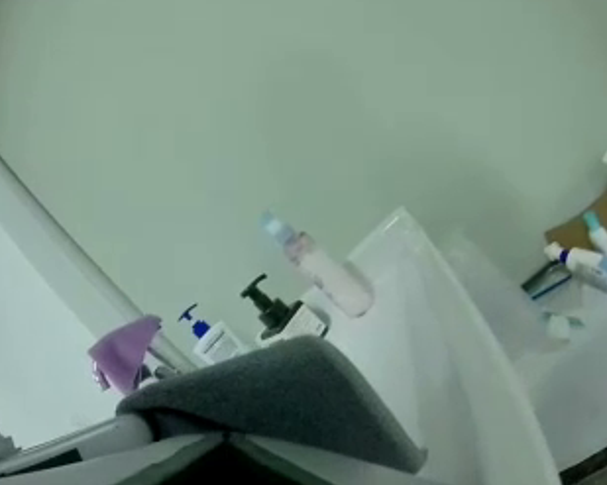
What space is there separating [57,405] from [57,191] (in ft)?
2.987

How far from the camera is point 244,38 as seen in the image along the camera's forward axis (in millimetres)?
573

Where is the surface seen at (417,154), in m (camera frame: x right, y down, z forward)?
(0.225, -0.174, 0.589)

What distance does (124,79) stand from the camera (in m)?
0.633

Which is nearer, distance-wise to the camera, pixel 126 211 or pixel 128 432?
pixel 128 432

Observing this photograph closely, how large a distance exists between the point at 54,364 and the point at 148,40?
108.3 centimetres

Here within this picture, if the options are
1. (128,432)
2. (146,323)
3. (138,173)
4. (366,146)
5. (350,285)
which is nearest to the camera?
(128,432)

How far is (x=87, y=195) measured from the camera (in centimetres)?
75.2

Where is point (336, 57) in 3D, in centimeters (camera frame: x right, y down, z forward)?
(7.6, -36.1, 56.1)

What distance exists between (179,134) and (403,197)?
51.7 centimetres

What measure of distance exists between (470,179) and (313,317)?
0.422m

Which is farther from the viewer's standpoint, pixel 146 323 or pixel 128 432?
pixel 146 323

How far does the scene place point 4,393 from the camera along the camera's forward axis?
0.923m

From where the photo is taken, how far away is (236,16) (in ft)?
1.836

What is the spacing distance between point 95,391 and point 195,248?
619mm

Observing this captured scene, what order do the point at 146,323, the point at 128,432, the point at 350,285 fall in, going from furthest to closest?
1. the point at 146,323
2. the point at 350,285
3. the point at 128,432

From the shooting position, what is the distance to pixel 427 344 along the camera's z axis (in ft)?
0.751

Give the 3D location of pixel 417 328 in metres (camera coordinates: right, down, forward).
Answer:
(0.105, 0.075, 0.262)

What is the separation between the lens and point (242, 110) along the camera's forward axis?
2.032 ft

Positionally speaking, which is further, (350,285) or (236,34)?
(236,34)

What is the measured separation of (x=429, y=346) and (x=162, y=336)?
84.3 centimetres

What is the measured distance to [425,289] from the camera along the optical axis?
29.6 centimetres

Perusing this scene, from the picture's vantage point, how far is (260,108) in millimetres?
614
